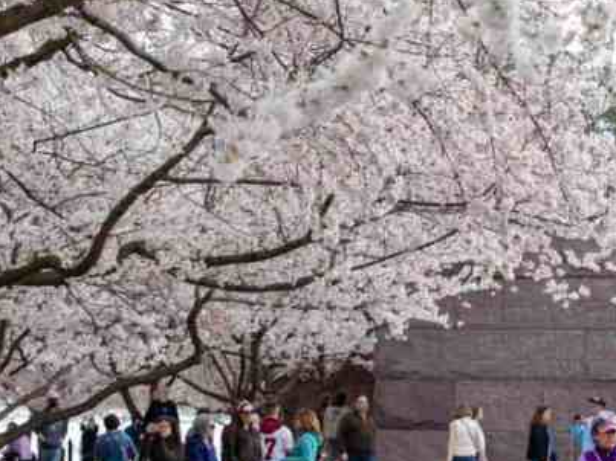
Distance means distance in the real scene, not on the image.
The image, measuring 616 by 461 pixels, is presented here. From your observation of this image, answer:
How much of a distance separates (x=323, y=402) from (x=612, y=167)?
24.5 metres

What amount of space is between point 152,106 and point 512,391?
16268 millimetres

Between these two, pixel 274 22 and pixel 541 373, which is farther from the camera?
pixel 541 373

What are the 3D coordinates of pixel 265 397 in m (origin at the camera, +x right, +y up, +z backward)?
(-0.92, -3.61, -39.92)

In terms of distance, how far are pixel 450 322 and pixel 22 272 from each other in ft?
54.2

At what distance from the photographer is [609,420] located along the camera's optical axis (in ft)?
40.7

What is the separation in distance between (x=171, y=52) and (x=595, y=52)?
3216mm

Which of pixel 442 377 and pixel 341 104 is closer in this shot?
pixel 341 104

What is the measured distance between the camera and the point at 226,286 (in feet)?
52.5

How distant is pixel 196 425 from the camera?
1960 cm

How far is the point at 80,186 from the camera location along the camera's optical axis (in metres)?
18.6

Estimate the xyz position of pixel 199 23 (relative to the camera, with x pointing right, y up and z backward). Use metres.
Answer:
(-0.80, 1.52, -13.54)

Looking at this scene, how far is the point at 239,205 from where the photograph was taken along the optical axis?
20370mm

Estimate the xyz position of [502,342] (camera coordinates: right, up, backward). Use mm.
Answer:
(3079, -1782, -29305)

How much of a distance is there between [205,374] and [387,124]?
42638 millimetres

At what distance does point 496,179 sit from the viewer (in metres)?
13.7

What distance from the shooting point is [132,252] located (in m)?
15.3

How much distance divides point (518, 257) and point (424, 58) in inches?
348

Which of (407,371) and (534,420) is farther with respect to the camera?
(407,371)

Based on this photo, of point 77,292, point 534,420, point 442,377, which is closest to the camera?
point 77,292

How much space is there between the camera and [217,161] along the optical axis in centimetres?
787

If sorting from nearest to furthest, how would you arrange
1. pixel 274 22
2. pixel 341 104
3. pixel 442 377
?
pixel 341 104 < pixel 274 22 < pixel 442 377

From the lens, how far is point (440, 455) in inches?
1163
